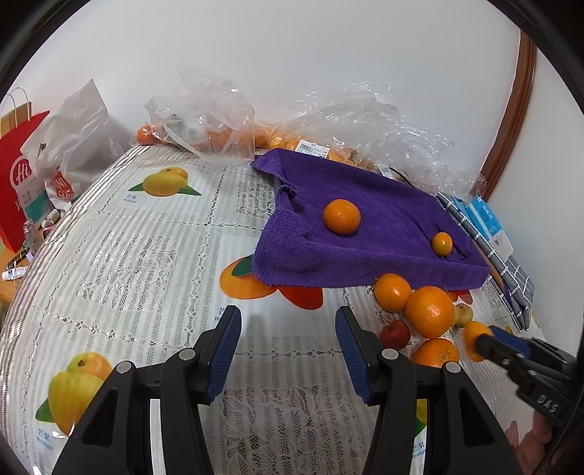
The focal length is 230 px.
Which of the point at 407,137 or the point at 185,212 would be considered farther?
the point at 407,137

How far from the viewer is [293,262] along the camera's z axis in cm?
16.1

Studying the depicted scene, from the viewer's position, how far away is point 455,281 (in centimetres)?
22.0

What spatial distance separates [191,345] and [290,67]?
0.488 metres

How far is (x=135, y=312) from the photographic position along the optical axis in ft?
0.399

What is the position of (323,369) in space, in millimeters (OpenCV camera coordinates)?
(23, 76, 132)

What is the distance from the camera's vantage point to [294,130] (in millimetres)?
388

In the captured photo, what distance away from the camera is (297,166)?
30.3cm

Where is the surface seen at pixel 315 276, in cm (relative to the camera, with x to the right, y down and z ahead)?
(2.1, 1.7, 17.3)

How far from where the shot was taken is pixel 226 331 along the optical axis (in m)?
0.092

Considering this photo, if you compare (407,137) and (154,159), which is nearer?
(154,159)

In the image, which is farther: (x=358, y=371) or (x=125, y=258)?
(x=125, y=258)

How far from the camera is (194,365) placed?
0.070 metres

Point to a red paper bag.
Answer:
(22, 171)

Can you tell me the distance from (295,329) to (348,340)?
65 millimetres

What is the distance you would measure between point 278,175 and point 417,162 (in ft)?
1.384

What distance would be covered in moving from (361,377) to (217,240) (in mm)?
161

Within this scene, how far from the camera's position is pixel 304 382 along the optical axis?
0.123m
